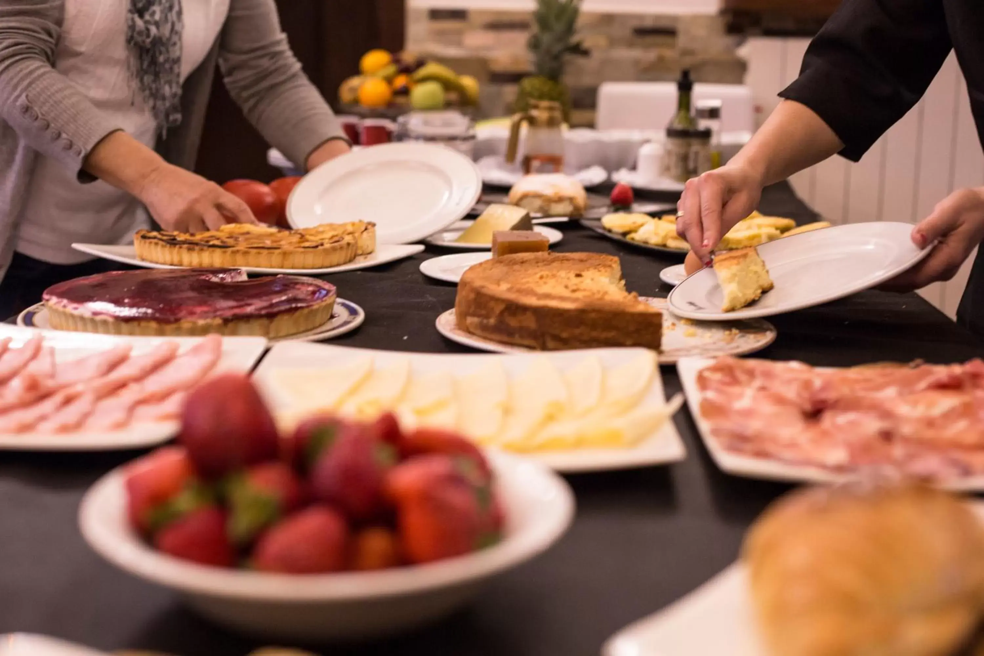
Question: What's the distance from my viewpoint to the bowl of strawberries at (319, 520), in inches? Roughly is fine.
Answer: 27 inches

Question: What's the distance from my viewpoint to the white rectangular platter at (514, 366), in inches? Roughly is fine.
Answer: 40 inches

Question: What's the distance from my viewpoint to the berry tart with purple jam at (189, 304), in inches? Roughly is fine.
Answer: 46 inches

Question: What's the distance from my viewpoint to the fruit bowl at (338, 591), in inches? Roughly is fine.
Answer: 27 inches

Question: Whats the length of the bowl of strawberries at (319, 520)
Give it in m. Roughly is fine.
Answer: 0.23 metres

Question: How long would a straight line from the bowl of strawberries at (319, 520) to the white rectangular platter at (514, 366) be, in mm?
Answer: 343 millimetres

